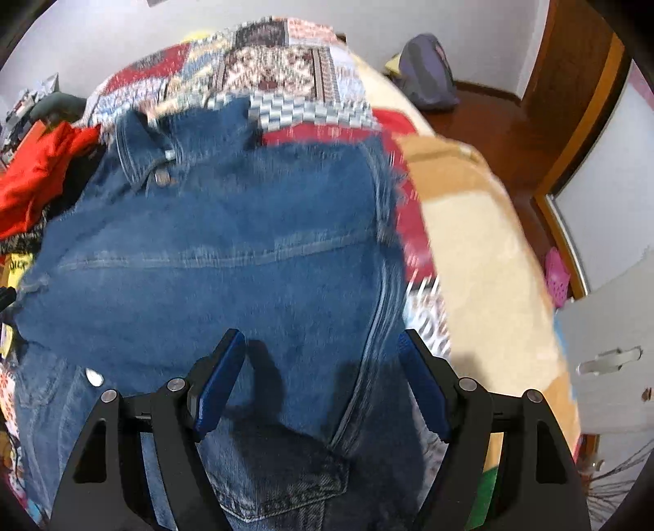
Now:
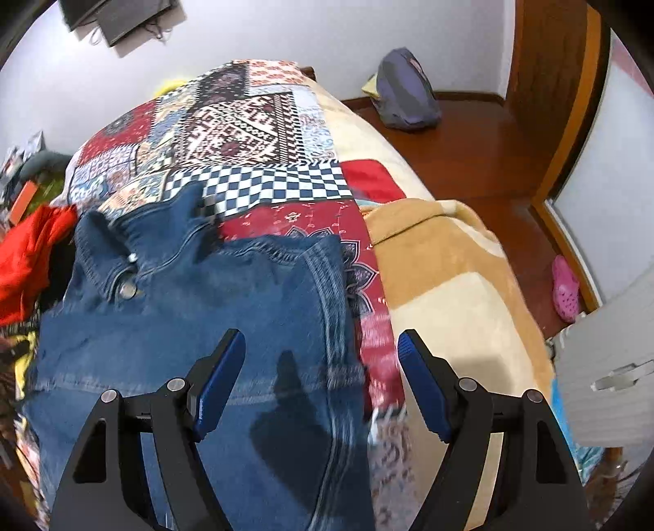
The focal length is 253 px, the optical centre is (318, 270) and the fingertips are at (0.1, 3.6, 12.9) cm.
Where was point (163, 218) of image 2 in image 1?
[209, 120]
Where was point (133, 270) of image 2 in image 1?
[171, 162]
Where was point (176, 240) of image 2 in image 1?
[220, 139]
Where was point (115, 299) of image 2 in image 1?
[147, 184]
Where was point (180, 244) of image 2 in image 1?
[224, 143]
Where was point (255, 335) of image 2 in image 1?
[300, 204]
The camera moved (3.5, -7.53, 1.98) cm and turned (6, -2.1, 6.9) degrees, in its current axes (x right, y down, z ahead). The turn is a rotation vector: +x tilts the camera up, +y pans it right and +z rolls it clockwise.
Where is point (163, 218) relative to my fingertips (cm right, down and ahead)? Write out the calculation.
In image 1: (209, 120)
Lens distortion: too large to triangulate
Estimated depth ≈ 23.2 cm
Right of the camera ≈ -16.8 cm
Down from the camera ≈ -5.6 cm
Offset = (right, down, depth) − fingertips = (-16.8, -5.6, 23.2) − (0.1, 3.6, 12.9) = (-16.9, -9.2, 10.3) cm
Would closing now pinch that exact spot? no
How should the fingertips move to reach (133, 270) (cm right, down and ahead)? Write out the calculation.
In image 1: (171, 162)
Lens distortion: too large to triangulate
Estimated depth ≈ 22.1 cm
Right of the camera ≈ -20.1 cm
Down from the camera ≈ 0.1 cm
Offset = (right, down, depth) − fingertips = (-20.1, 0.1, 22.1) − (0.1, 3.6, 12.9) = (-20.2, -3.5, 9.2) cm
Would closing now pinch that exact spot? no
